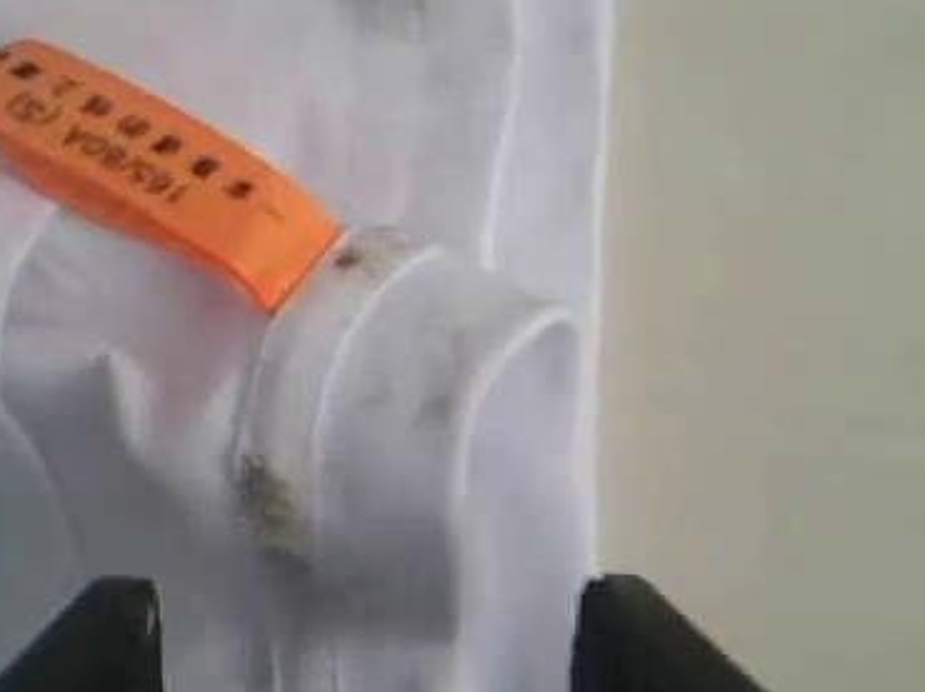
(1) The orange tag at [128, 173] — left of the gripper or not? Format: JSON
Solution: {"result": true}
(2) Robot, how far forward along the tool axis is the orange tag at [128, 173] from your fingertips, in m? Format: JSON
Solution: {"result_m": 0.039}
